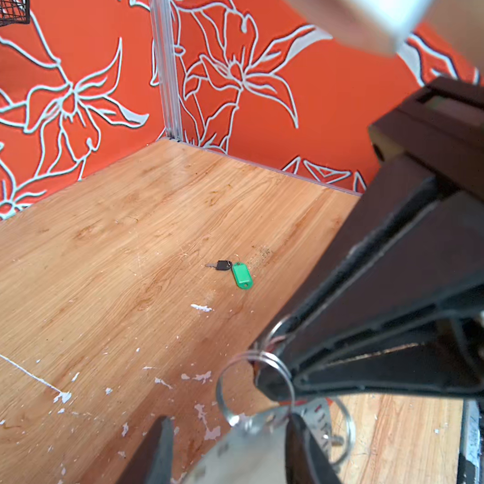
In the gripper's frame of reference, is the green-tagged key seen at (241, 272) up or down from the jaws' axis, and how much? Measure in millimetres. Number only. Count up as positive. -130
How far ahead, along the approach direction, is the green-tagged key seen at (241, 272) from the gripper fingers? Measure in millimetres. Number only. 323
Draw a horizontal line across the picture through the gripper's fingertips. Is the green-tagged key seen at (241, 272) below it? no
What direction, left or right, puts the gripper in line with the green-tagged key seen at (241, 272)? right
